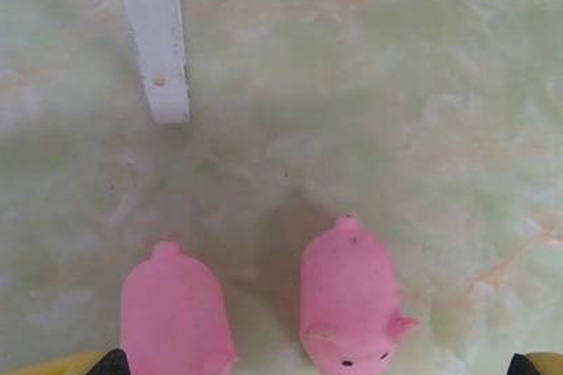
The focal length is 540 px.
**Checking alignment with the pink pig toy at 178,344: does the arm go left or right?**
Left.

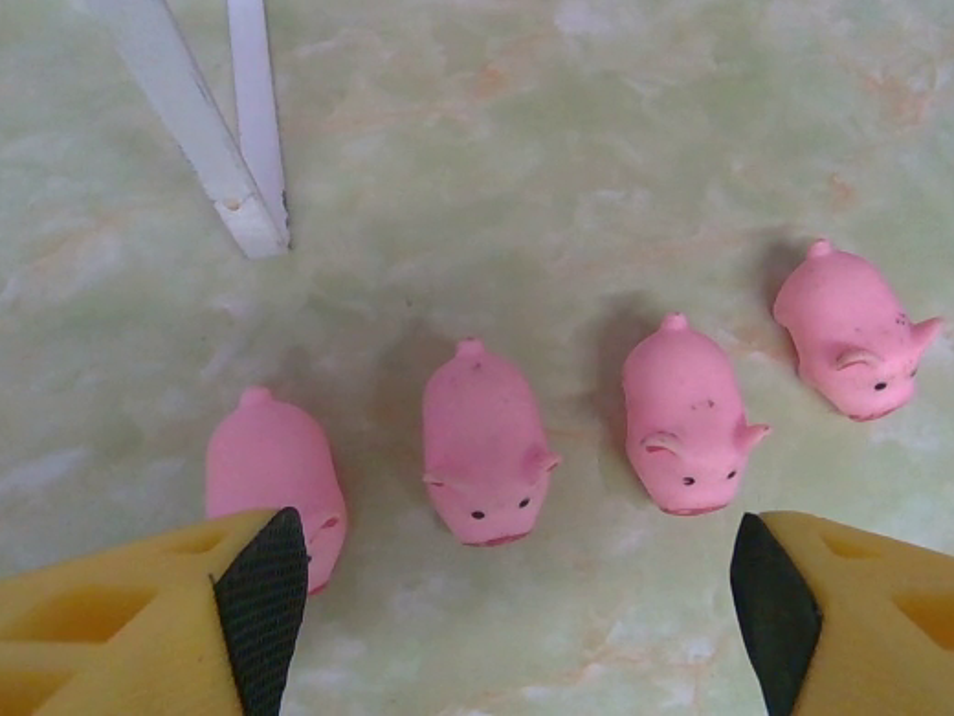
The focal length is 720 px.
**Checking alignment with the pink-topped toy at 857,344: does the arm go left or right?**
Right.

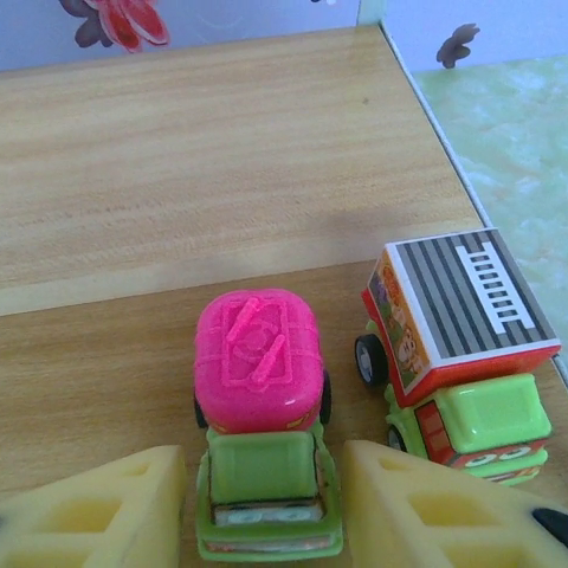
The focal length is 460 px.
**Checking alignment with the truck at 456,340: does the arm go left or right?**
Right.

